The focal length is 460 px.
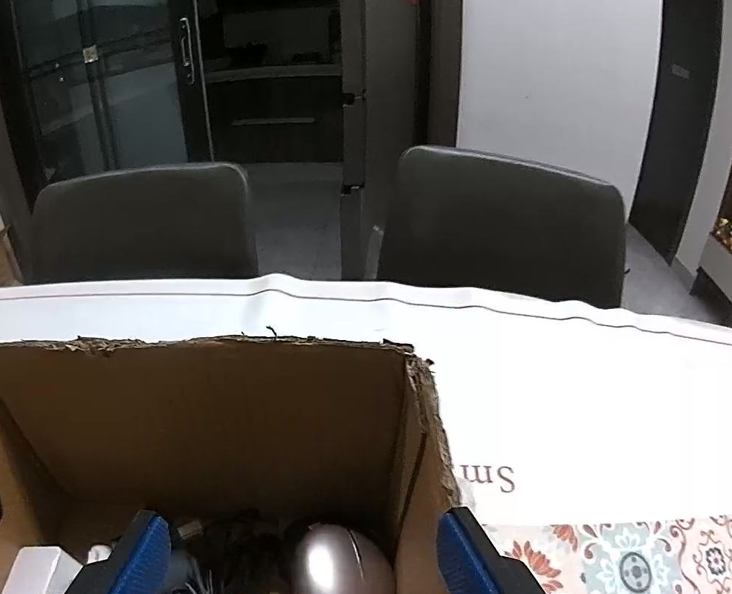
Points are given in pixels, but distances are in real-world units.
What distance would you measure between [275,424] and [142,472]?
3.84 inches

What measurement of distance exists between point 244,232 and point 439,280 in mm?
288

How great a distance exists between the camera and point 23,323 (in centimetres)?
44.5

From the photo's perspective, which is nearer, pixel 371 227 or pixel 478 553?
pixel 478 553

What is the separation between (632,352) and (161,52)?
1379mm

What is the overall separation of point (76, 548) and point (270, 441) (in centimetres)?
16.2

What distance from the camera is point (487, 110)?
1.15 metres

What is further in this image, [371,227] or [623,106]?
[371,227]

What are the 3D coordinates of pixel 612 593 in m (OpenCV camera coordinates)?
(0.174, 0.180, 0.224)

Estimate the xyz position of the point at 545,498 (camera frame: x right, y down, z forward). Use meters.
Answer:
(0.134, 0.137, 0.289)

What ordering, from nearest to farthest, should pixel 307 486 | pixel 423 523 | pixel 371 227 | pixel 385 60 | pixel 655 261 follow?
pixel 423 523 → pixel 307 486 → pixel 385 60 → pixel 371 227 → pixel 655 261

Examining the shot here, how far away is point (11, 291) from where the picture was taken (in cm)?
51.1

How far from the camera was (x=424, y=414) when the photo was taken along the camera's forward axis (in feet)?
0.54

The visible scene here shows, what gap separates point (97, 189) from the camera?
1.828ft

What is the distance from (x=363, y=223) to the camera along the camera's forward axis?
1.62 metres

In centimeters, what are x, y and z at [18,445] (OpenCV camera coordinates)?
(-20.3, 7.8, 20.1)

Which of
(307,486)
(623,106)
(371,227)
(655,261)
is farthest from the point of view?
(655,261)

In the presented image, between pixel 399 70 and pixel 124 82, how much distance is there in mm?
839

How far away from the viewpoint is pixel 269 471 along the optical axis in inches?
8.87

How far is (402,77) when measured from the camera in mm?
1314

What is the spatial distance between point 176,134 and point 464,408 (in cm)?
130.8

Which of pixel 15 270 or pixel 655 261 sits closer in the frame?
pixel 15 270

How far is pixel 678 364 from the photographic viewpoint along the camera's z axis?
1.428 ft
